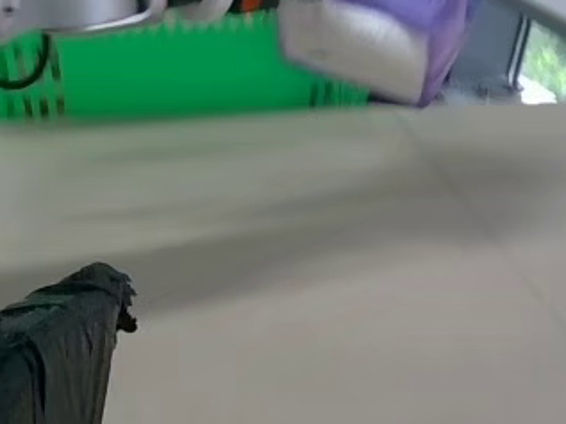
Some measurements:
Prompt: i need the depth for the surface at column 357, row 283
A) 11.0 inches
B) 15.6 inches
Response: B

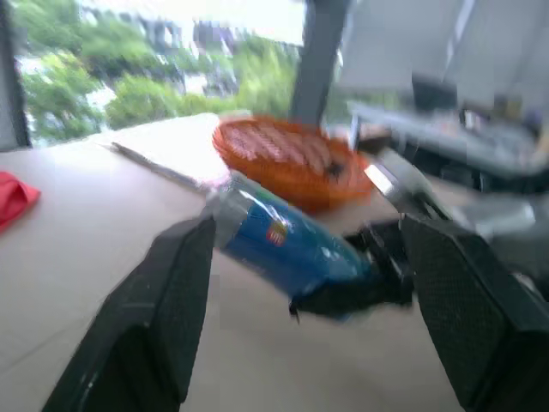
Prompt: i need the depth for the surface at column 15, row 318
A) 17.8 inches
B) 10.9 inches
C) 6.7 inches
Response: B

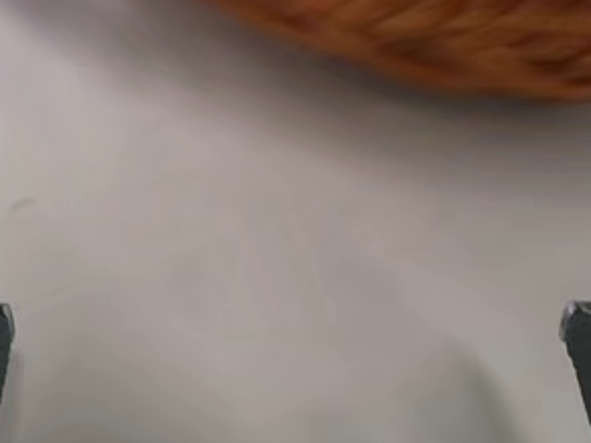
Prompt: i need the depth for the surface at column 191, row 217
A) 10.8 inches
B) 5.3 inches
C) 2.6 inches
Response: B

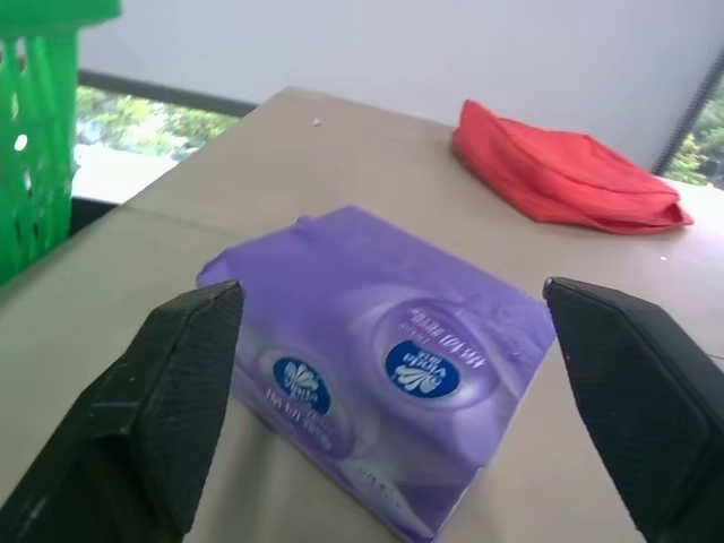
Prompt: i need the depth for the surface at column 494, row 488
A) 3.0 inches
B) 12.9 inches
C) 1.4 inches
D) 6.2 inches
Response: D

